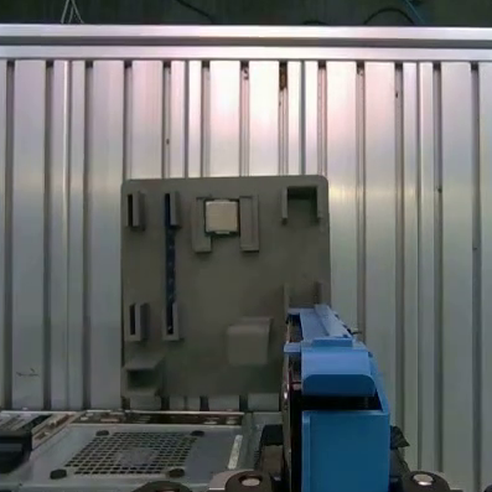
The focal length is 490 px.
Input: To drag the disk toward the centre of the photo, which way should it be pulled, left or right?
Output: left
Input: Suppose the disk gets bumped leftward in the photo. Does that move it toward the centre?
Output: yes
